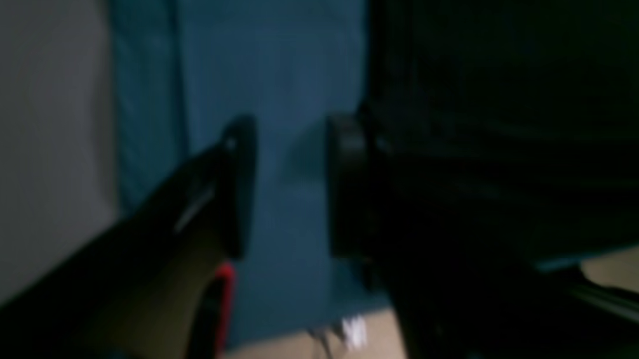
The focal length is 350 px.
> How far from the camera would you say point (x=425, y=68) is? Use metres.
around 0.226 metres
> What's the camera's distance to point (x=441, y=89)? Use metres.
around 0.231 metres
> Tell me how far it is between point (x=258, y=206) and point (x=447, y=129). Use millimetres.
around 134 millimetres
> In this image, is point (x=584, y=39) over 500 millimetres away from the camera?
no
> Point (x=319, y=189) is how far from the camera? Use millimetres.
around 211 millimetres
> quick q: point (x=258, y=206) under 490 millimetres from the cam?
yes
